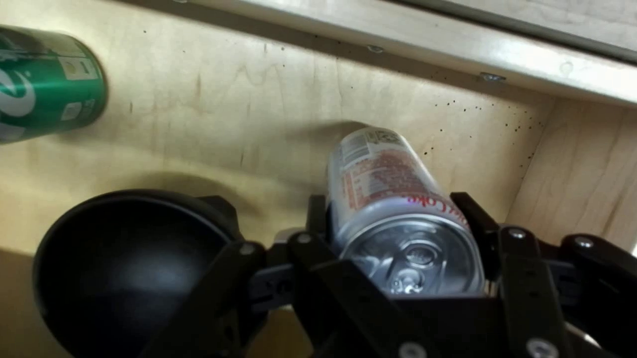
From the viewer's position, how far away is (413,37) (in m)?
0.13

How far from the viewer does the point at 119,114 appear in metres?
0.23

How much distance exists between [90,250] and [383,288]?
0.551ft

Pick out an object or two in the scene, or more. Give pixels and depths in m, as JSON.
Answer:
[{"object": "green soda can", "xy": [52, 87], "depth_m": 0.175}, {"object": "black bowl", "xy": [114, 248], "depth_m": 0.214}, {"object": "Diet Coke can", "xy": [392, 174], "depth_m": 0.149}]

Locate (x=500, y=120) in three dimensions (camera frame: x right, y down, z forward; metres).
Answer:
(0.110, -0.036, 0.223)

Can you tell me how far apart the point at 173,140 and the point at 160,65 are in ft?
0.15

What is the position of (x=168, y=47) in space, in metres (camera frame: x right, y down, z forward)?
(-0.089, -0.077, 0.214)

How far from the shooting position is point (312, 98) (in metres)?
0.22

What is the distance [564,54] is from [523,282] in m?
0.08

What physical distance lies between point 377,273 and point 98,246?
16.5 cm

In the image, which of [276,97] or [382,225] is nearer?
[382,225]

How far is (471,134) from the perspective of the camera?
0.743ft

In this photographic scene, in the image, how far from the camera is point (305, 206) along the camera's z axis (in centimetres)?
24.2

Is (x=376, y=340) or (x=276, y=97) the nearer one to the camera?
(x=376, y=340)

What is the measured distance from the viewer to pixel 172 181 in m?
0.24

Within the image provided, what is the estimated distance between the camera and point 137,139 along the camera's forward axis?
231 millimetres

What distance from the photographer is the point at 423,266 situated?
134 mm

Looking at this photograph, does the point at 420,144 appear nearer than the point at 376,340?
No
